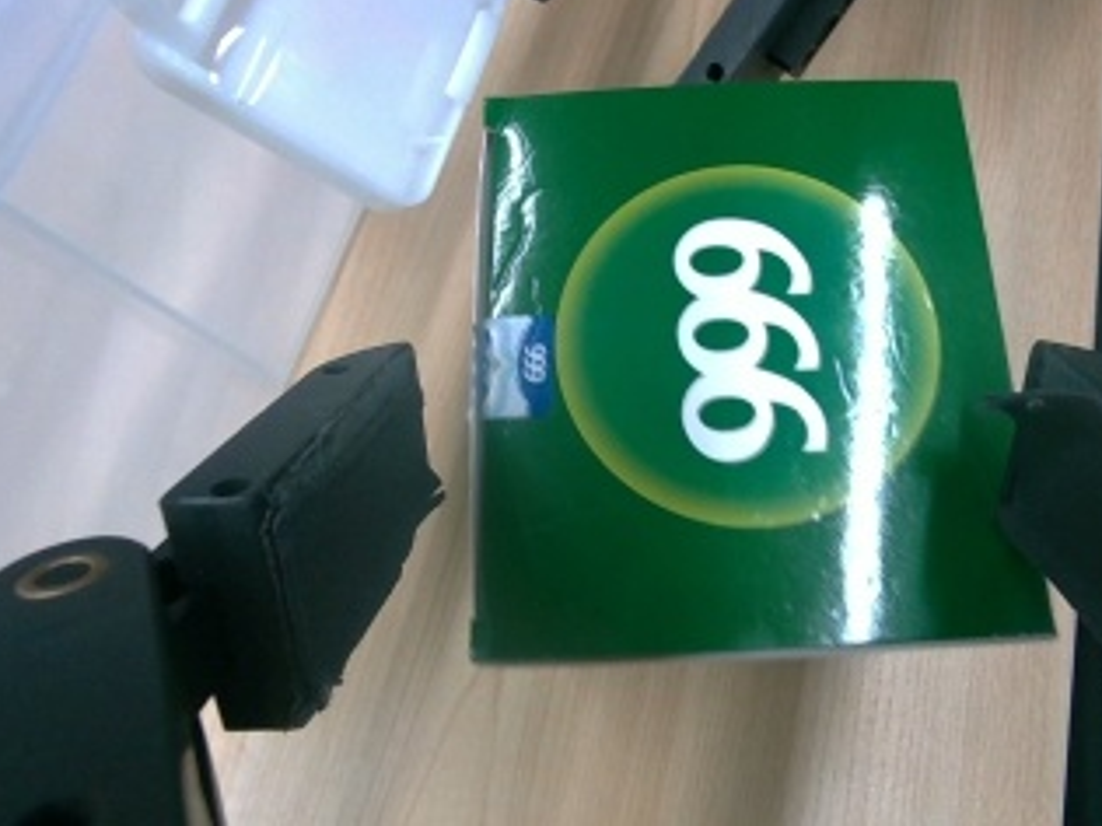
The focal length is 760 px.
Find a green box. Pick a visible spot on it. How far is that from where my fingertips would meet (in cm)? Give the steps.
Where the fingertips would meet: pixel (733, 420), depth ≈ 11.2 cm
Green box: pixel (743, 439), depth ≈ 10.3 cm
Ahead = object depth - fingertip depth = 10.3 - 11.2 = -0.9 cm
Right of the fingertips ≈ 0.1 cm
Down from the fingertips ≈ 0.2 cm
Straight-line distance = √(ahead² + right² + down²) = √((-0.9)² + 0.1² + 0.2²) = 0.9 cm
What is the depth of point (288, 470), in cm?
7.0
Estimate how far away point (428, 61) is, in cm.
14.3
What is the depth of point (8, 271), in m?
0.196
